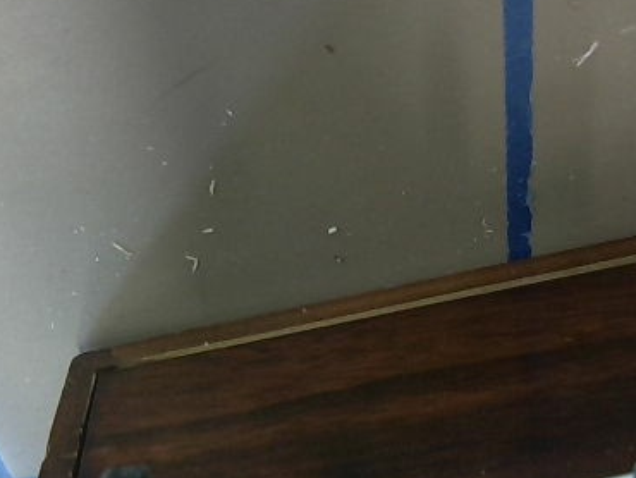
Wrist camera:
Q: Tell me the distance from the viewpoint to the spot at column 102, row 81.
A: 26.3 centimeters
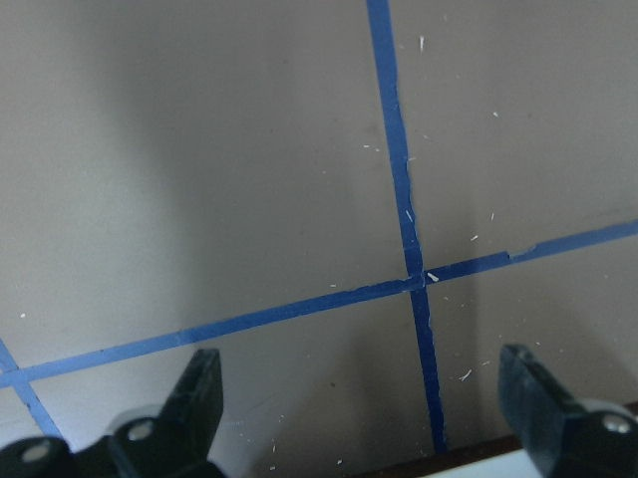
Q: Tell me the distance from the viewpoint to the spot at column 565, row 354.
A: 30.0 centimeters
